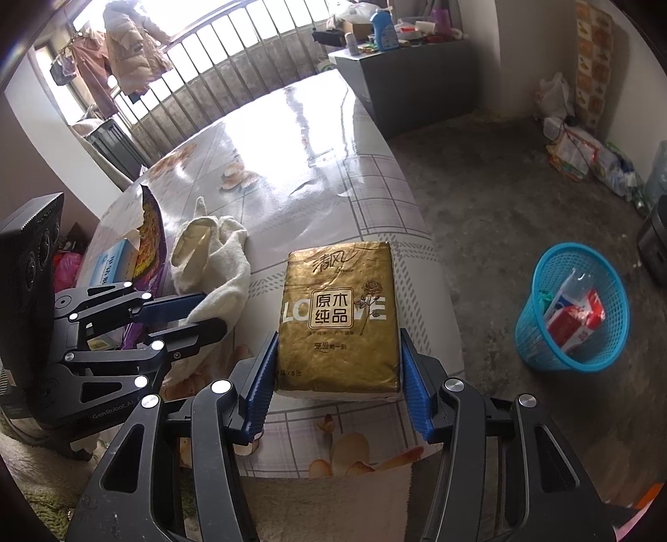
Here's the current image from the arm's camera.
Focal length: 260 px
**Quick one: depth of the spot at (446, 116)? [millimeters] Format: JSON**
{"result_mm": 970}

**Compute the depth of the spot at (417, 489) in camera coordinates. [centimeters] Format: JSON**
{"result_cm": 40}

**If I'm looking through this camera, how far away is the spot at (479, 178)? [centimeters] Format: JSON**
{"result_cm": 77}

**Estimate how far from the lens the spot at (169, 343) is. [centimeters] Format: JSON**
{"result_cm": 12}

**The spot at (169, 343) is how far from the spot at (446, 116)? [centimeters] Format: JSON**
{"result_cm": 130}

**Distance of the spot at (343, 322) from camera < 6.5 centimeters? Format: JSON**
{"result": false}

